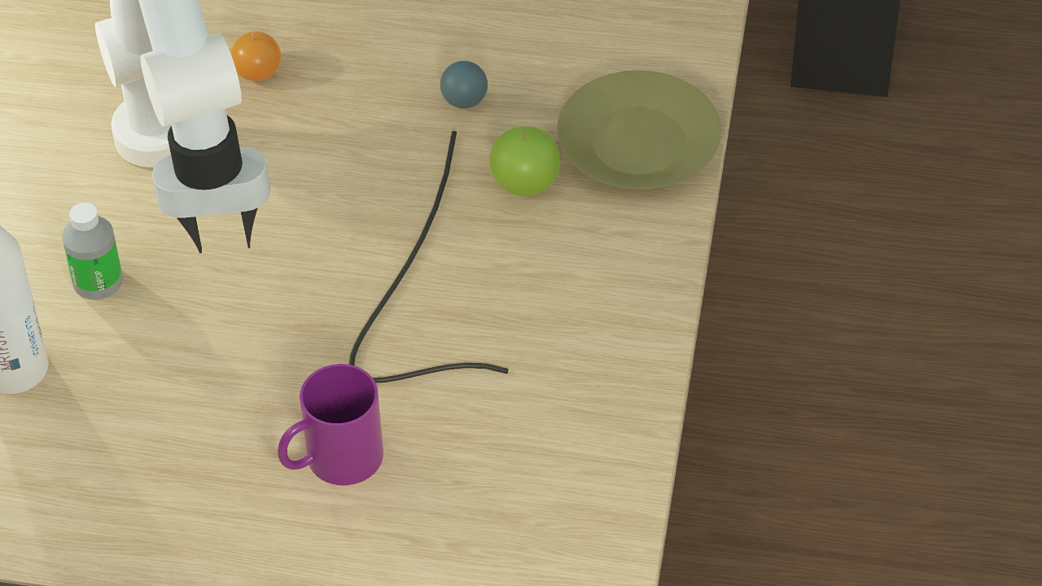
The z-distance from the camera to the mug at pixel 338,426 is 9 ft.
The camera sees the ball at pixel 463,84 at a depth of 10 ft.
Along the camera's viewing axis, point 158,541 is 9 ft out.
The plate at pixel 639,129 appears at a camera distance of 10 ft.
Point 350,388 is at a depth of 9 ft.
